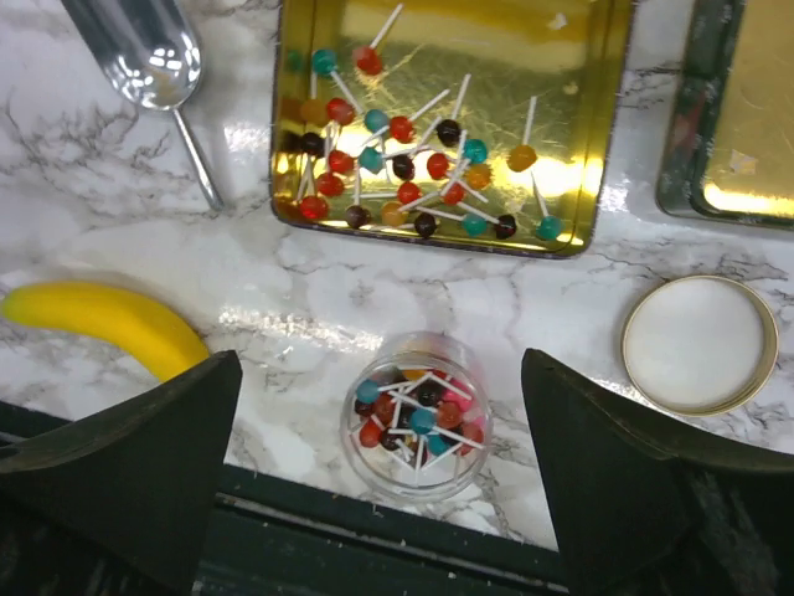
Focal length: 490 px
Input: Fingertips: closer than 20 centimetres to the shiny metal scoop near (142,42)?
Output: no
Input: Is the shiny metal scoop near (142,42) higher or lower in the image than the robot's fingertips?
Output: higher
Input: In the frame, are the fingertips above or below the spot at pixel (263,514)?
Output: above
